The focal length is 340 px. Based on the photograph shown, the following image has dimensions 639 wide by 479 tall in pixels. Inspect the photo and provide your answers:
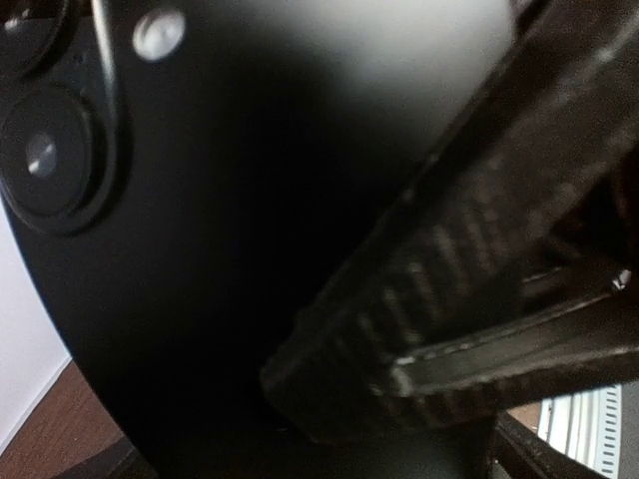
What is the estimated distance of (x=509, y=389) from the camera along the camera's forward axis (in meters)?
0.034

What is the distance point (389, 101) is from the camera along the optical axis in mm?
35

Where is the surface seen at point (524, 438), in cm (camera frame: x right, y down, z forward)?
(4.9, 4.7, 6.5)

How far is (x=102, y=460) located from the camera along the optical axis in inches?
2.10

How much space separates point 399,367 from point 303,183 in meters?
0.024

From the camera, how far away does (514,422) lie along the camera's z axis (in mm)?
74

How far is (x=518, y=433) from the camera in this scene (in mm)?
68

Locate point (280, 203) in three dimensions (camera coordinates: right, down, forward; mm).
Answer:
(-6, -5, 38)

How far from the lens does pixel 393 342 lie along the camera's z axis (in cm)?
3.6

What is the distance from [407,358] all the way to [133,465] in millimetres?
69

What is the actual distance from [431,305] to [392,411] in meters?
0.015

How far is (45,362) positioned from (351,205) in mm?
678

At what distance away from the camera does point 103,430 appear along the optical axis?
368 mm

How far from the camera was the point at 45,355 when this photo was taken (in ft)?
1.423

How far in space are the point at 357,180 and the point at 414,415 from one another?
0.097 feet

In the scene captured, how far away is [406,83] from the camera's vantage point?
35mm

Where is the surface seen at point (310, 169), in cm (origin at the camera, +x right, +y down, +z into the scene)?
(-0.2, -0.9, 3.8)
